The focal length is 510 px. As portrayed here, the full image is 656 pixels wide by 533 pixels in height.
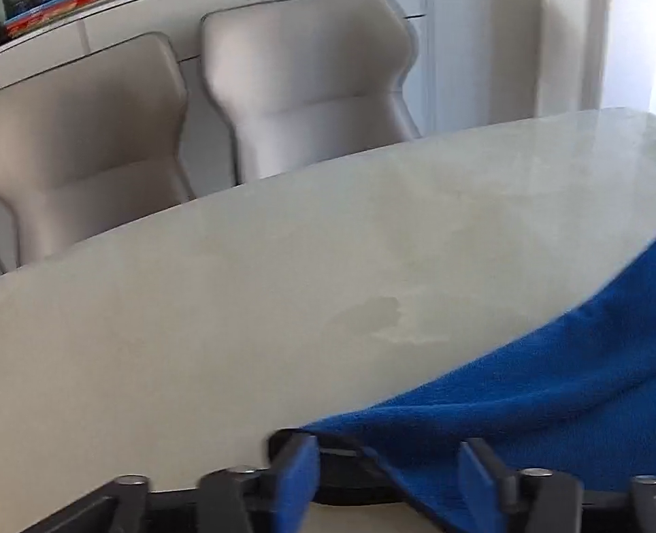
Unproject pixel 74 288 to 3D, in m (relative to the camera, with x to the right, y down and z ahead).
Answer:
(-0.235, 0.014, 0.435)

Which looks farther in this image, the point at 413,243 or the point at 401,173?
the point at 401,173

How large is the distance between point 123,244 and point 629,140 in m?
0.603

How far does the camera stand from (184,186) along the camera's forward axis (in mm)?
984

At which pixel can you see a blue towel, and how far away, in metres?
(625,367), 0.264 metres

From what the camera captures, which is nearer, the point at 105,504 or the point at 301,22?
the point at 105,504

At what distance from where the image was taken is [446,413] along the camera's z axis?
0.251 m

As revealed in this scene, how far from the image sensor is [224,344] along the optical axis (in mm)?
350

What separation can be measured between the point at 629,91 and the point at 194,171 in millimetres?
1201

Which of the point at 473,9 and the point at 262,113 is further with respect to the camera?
the point at 473,9

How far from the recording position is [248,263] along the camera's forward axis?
42.3 cm

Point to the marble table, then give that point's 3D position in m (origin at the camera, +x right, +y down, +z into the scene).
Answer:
[182,312], at (-0.112, 0.033, 0.384)

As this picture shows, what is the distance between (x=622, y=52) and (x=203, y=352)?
1.379m

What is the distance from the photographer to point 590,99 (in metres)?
1.256

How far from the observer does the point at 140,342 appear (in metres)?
0.365

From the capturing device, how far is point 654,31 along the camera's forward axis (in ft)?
3.779

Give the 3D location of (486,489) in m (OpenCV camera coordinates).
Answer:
(0.033, 0.047, 0.098)

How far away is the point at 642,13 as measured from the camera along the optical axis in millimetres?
1108

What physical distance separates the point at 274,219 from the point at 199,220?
0.078 metres
